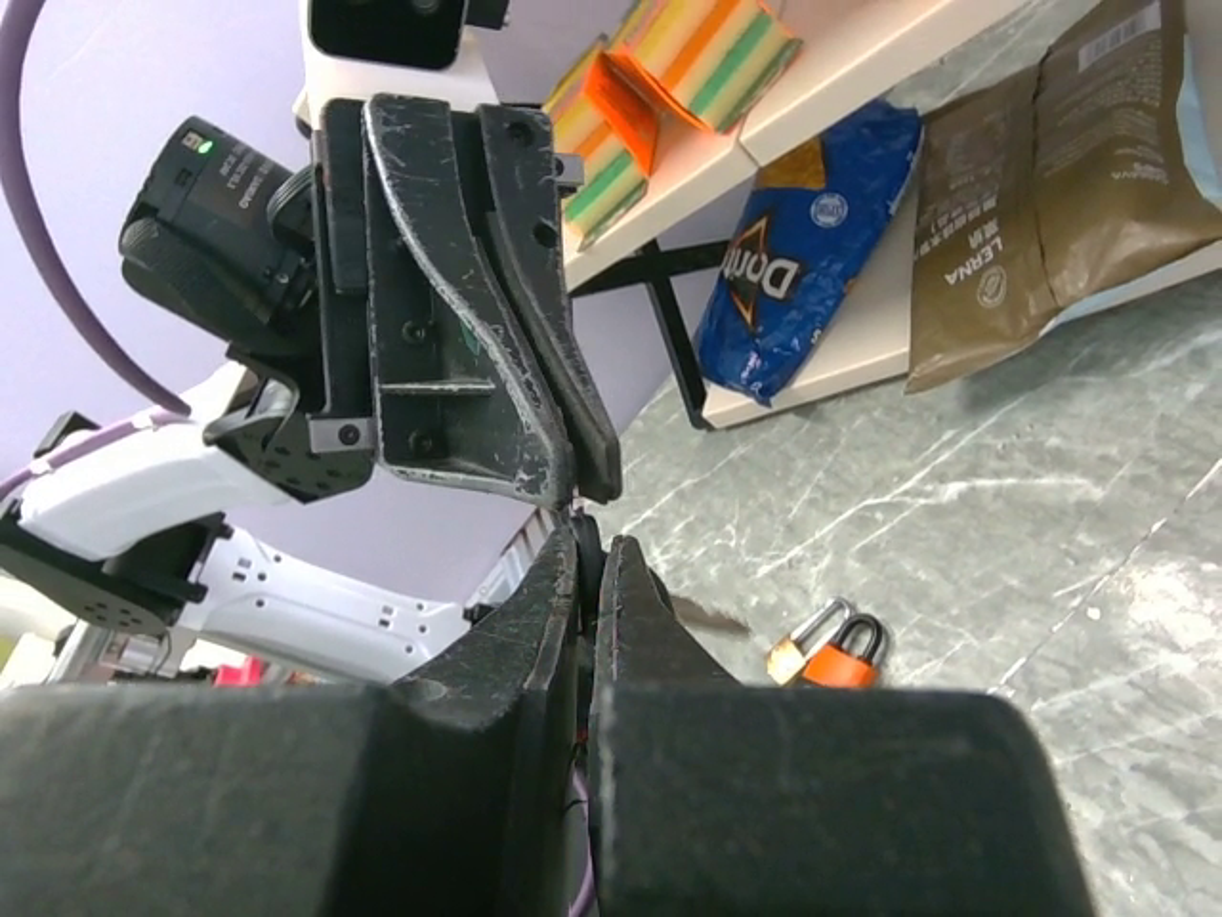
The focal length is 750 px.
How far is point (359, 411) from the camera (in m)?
0.216
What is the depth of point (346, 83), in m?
0.209
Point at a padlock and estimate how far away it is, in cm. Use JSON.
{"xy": [833, 667], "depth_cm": 47.9}
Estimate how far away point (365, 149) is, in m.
0.196
